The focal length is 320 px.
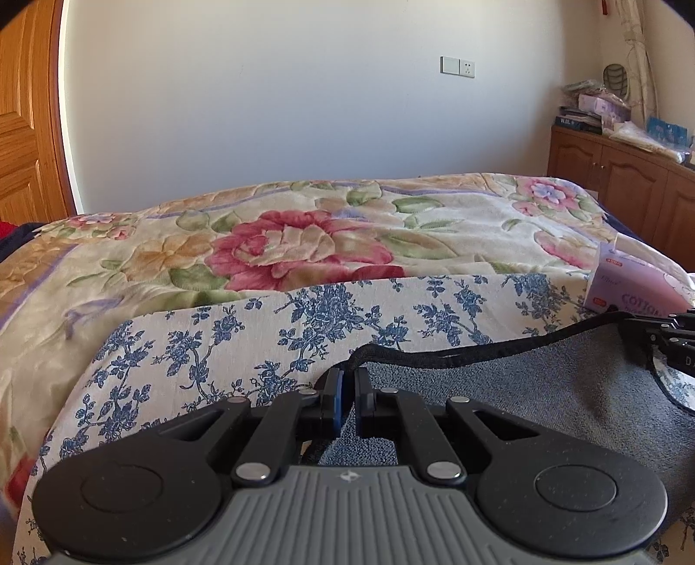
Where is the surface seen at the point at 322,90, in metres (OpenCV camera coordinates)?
(-0.117, -0.889, 1.154)

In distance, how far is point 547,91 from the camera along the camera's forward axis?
3.883ft

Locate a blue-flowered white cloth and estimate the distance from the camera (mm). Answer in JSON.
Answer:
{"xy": [216, 347], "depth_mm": 246}

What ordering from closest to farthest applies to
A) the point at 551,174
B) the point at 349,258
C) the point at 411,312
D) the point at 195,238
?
the point at 411,312, the point at 349,258, the point at 195,238, the point at 551,174

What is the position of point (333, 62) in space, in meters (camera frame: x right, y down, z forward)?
(-0.073, -1.001, 1.091)

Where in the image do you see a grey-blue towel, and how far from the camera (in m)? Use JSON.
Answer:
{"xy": [521, 391], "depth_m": 0.189}

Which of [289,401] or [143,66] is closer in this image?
[289,401]

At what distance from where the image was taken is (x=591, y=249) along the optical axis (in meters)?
0.446

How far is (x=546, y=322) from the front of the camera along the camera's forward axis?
268 mm

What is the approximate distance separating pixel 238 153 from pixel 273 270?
112.6 cm

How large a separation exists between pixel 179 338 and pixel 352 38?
1391 mm

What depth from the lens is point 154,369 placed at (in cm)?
22.1

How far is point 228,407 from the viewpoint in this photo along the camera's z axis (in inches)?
3.39

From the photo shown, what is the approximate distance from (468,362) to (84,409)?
296 millimetres

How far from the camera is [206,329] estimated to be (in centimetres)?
26.6

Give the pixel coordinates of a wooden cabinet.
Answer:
[629,183]

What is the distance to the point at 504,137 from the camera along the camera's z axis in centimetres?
132.9

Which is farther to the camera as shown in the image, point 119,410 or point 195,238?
point 195,238

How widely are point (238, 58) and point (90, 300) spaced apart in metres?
1.233

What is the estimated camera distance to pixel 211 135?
118.6cm

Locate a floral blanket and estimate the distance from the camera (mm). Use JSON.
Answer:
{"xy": [303, 243], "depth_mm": 463}
